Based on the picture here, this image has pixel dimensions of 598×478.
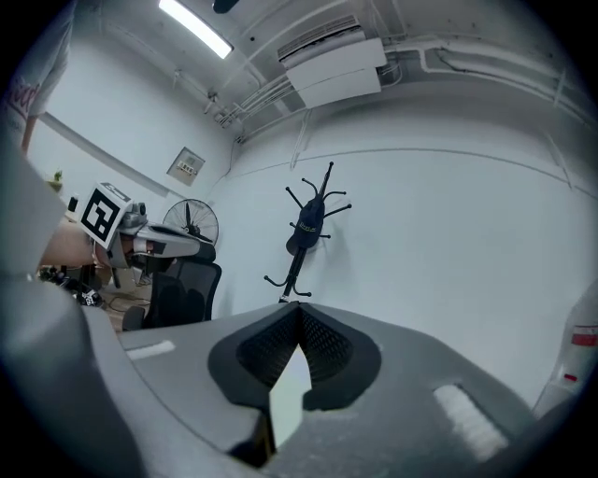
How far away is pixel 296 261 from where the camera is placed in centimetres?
70.2

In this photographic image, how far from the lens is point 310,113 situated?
4.851 feet

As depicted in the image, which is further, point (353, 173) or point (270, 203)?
point (270, 203)

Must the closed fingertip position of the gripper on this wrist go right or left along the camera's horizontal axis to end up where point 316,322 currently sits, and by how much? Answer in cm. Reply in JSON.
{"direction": "right", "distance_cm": 1.8}

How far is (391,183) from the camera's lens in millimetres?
756

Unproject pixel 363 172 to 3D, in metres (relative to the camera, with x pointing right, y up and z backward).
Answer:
(0.439, 0.433, -0.894)

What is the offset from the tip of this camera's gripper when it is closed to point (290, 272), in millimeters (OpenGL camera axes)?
(-42, -137, -591)

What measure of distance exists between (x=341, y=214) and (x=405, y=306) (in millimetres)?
622

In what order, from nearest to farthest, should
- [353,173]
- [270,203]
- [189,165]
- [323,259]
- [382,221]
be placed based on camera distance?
[382,221] → [323,259] → [353,173] → [270,203] → [189,165]

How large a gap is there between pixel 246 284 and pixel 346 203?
99.0cm

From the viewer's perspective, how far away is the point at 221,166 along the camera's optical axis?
90.78 inches

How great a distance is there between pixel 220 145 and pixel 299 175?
208.5 centimetres

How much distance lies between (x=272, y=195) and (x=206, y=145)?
1.961 metres

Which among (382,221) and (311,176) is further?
(311,176)

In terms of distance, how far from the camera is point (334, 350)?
6.6 centimetres

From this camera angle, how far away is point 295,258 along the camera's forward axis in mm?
710

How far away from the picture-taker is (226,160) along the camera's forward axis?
2.347 m

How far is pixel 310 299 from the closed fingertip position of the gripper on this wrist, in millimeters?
754

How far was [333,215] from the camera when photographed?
0.905m

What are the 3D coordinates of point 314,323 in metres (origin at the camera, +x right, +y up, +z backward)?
(0.010, -0.059, -0.084)

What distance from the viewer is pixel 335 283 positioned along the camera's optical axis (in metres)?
0.743

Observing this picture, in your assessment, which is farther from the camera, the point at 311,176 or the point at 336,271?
the point at 311,176

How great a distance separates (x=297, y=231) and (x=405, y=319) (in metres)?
0.669

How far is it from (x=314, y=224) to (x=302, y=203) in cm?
49.4

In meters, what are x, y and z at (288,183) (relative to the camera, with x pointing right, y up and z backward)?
(-0.108, 0.474, -1.271)

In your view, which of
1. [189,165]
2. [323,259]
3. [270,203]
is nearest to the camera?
[323,259]

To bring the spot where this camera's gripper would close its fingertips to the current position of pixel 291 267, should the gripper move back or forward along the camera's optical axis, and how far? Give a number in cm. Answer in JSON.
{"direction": "forward", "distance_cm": 59.7}
